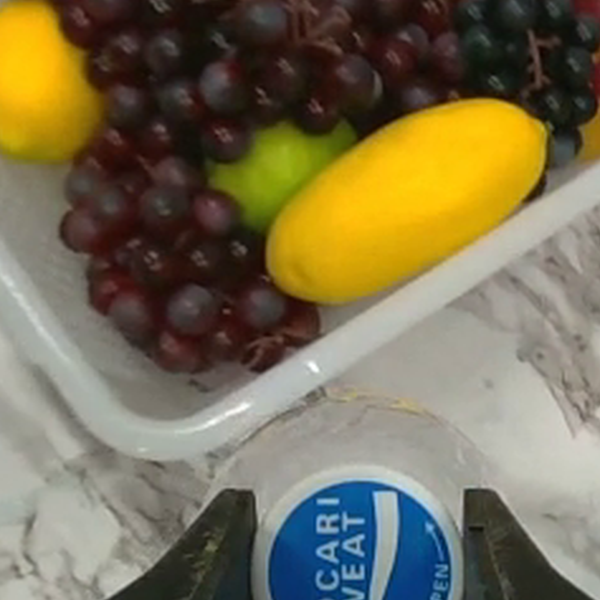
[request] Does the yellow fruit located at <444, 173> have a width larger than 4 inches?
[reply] No.
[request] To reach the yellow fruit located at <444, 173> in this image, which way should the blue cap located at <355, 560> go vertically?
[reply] up
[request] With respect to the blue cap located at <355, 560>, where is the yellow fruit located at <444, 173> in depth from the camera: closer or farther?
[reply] farther
